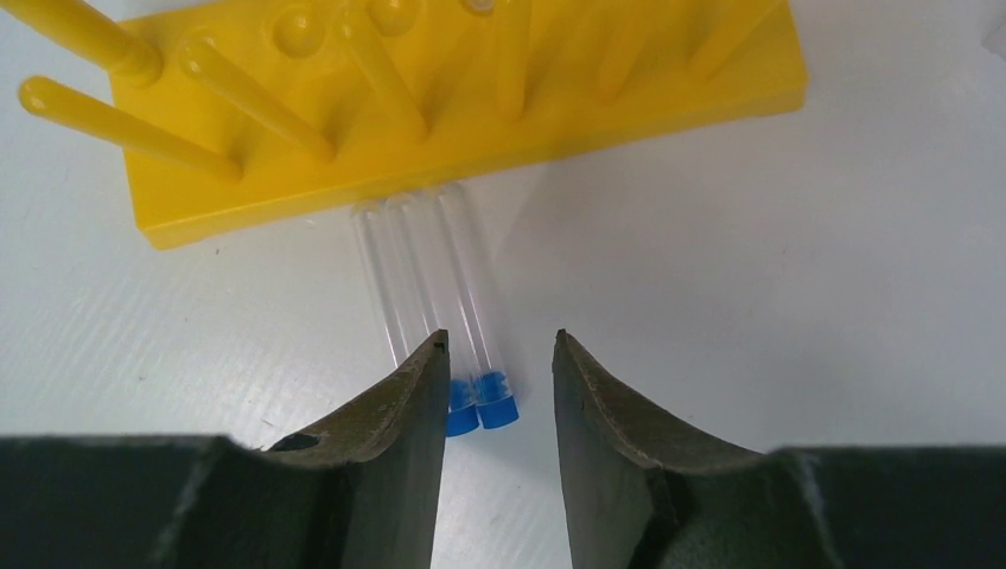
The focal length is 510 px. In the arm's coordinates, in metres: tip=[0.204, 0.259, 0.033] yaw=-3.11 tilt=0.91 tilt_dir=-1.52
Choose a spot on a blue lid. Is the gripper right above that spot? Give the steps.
Blue lid: at (497, 414)
Spot straight below the gripper: (504, 334)
Offset right in the picture ≈ -0.002 m
Offset up in the picture ≈ -0.026 m
Picture right, in the arm's axes = (cos(yaw), sin(yaw)) = (cos(-3.11), sin(-3.11)) = (-1.000, -0.032)
Picture up, in the arm's axes = (-sin(yaw), cos(yaw)) = (0.032, -1.000)
Move = offset right × picture right + offset up × picture up = -0.002 × (-1.000, -0.032) + (-0.026) × (0.032, -1.000) = (0.001, 0.026) m
Target = tip + move = (0.204, 0.259) + (0.001, 0.026) = (0.205, 0.285) m
Distance to move = √(0.001² + 0.026²) = 0.026 m
Lined up (within 0.02 m)? 0.026 ≥ 0.02, so no
